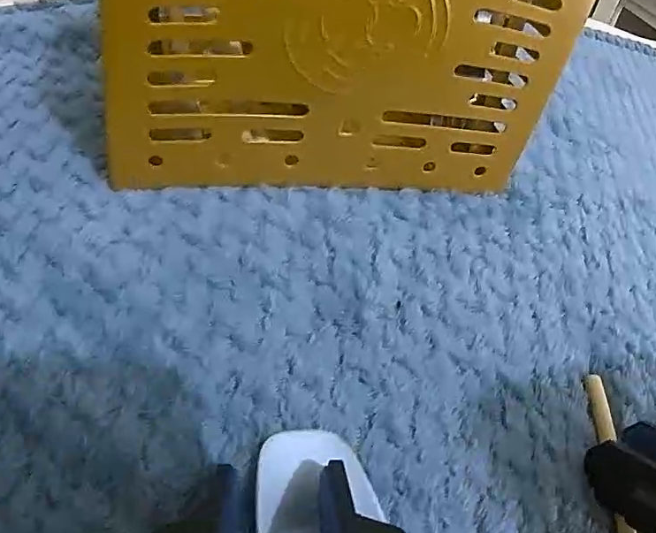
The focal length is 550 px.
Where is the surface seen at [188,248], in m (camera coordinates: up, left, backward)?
(0.006, 0.042, -0.161)

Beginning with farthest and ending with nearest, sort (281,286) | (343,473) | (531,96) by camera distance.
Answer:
(531,96) > (281,286) > (343,473)

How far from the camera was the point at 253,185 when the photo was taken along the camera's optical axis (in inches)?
7.31

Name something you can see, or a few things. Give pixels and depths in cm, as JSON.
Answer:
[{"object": "white spoon", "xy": [304, 491], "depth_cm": 11.2}, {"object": "yellow perforated utensil holder", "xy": [331, 41], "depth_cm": 15.0}]

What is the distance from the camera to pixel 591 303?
0.187 meters

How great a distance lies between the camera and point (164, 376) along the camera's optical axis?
132 mm

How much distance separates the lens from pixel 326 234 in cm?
17.7

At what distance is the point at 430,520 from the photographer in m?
0.122

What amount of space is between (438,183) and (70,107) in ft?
0.486

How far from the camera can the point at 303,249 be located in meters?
0.171

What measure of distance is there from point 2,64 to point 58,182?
0.333 feet

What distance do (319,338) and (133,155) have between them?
8.3 centimetres

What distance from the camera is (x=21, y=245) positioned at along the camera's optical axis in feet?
0.489

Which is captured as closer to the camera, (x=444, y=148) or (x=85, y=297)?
(x=85, y=297)

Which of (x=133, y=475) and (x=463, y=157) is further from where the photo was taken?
(x=463, y=157)

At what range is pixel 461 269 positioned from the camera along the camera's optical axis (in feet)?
0.592

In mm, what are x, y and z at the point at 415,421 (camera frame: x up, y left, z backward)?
(-40, -24, -140)

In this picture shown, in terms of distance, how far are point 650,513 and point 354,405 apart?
87 mm
